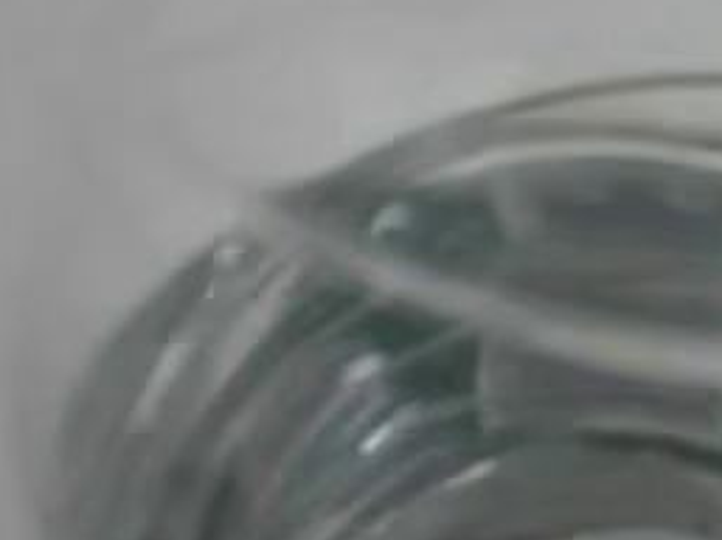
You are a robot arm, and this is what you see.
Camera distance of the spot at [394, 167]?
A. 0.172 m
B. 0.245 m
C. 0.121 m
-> B. 0.245 m
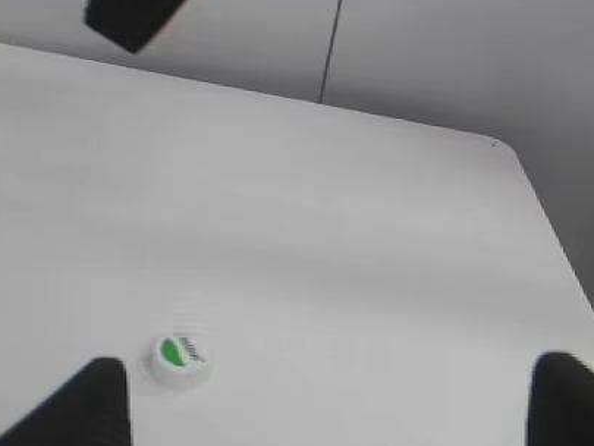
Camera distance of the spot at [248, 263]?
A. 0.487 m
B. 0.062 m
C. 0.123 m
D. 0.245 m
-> A. 0.487 m
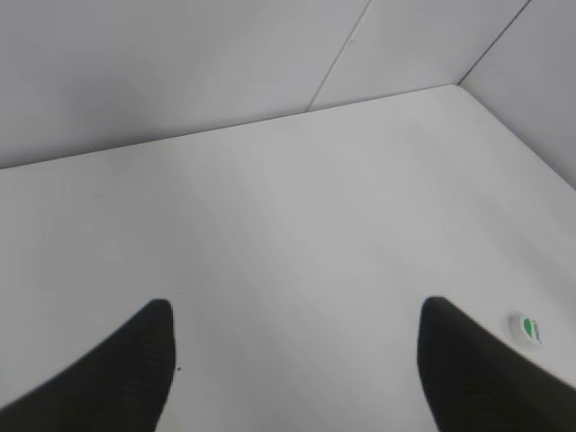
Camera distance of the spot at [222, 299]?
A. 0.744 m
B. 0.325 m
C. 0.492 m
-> B. 0.325 m
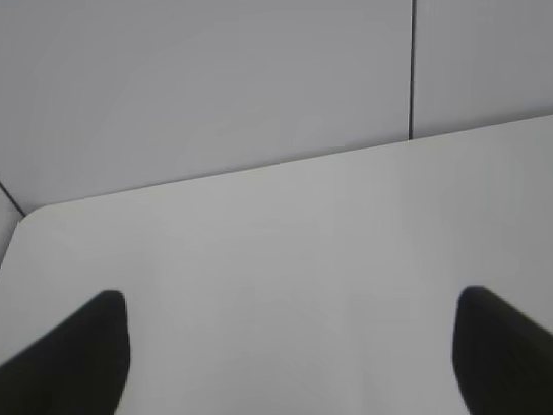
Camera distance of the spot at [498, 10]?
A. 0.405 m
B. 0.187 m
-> A. 0.405 m
